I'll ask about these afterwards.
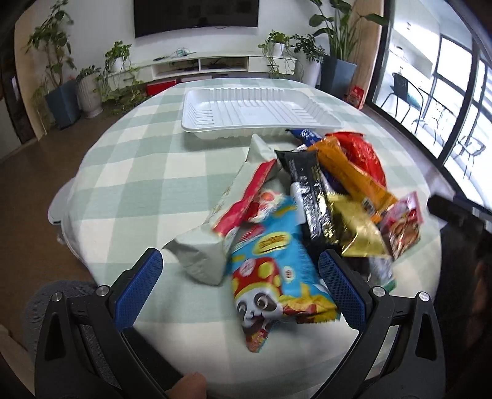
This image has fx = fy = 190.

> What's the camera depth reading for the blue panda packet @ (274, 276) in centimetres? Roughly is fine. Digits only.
12
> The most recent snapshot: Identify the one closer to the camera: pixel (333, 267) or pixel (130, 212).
pixel (333, 267)
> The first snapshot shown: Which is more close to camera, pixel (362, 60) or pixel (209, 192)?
pixel (209, 192)
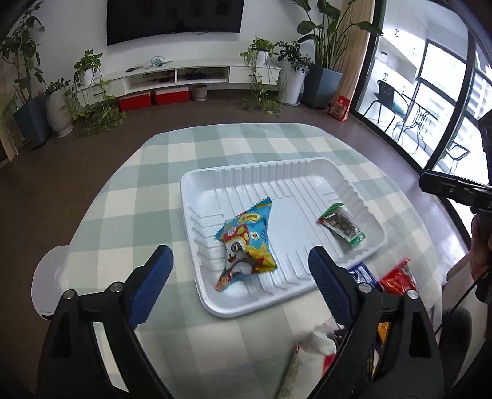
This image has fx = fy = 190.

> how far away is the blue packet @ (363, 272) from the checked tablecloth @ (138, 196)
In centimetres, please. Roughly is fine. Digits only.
37
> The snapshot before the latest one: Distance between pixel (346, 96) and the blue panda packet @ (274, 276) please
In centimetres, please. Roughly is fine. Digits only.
277
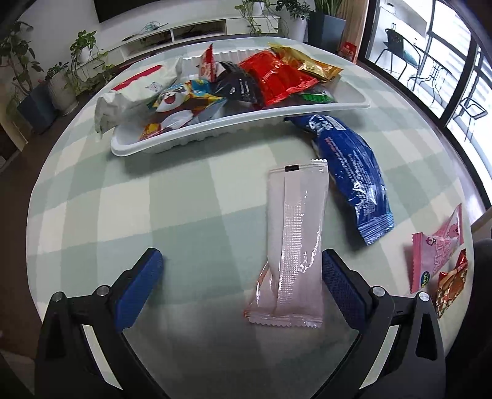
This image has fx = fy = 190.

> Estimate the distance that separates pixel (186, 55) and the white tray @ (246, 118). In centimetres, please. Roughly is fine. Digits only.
32
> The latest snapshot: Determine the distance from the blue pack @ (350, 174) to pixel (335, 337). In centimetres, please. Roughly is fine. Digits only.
12
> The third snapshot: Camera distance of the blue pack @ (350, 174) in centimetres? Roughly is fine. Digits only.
13
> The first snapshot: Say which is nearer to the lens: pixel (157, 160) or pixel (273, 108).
pixel (157, 160)
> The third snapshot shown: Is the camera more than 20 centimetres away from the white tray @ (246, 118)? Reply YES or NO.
NO.
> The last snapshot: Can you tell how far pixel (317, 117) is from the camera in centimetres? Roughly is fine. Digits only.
16
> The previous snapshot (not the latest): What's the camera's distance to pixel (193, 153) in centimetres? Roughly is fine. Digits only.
38
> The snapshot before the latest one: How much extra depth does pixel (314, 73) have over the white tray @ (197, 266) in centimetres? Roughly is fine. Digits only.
161
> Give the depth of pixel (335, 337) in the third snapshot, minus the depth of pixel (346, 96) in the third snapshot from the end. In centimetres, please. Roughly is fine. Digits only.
-194
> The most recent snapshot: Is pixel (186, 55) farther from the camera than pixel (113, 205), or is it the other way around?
pixel (186, 55)
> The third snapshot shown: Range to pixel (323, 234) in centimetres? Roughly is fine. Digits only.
14
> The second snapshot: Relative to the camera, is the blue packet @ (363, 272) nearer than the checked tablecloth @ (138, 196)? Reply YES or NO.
YES.
